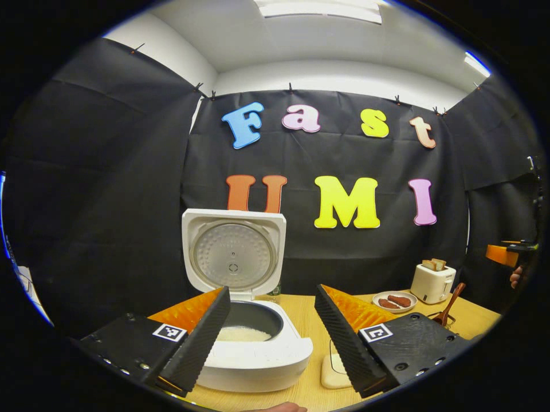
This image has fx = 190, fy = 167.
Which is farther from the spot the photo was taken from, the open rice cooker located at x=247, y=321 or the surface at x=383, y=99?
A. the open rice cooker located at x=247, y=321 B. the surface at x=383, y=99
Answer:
B
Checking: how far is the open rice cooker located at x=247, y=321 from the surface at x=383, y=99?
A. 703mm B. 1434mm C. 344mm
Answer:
B
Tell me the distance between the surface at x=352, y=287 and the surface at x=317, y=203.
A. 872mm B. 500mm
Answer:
B
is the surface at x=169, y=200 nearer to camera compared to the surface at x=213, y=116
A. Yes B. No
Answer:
A
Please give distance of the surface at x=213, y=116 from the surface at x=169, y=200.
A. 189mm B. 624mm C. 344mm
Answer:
B
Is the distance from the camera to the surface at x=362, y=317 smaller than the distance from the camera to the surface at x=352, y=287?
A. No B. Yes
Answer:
B
